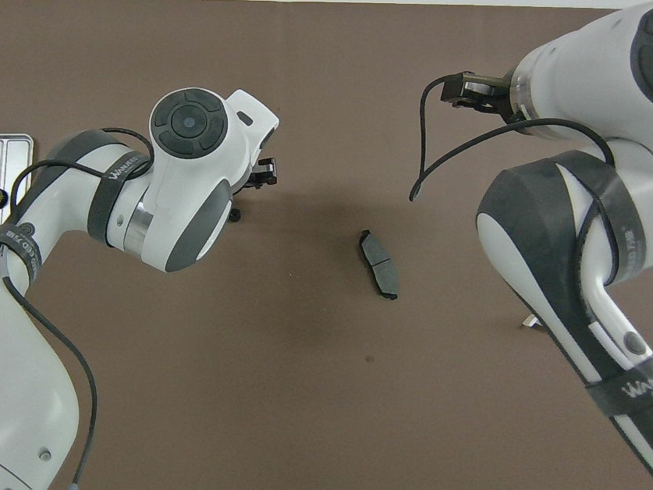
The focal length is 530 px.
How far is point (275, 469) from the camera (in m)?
0.824
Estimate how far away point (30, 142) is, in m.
0.887
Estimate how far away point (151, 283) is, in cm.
85.9
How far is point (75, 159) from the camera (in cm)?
51.6
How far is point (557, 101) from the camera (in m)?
0.404
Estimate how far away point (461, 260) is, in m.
0.873
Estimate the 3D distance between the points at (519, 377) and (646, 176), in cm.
58.6
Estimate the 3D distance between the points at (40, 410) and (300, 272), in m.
0.525
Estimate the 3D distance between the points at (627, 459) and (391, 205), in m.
0.532
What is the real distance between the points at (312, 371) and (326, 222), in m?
0.239
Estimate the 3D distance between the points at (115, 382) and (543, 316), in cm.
66.7
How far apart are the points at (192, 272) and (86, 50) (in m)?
0.423
